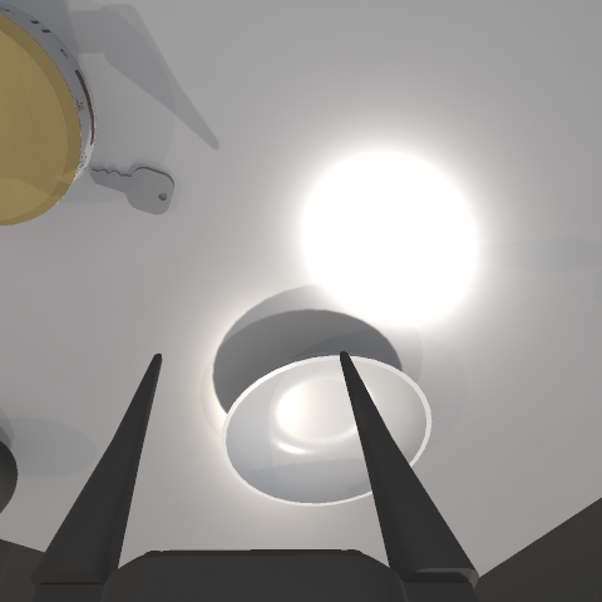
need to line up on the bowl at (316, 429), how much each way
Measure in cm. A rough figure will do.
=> 5 right and 14 down
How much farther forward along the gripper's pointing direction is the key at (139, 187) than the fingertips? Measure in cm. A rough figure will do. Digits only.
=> 9
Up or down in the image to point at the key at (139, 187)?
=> up
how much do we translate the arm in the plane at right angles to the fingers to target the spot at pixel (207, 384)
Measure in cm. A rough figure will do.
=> 3 left and 10 down
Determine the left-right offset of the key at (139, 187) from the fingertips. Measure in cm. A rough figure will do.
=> 5 left
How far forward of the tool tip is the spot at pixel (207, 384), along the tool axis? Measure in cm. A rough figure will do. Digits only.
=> 9
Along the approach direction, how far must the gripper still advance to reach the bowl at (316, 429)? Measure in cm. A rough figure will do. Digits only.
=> 9
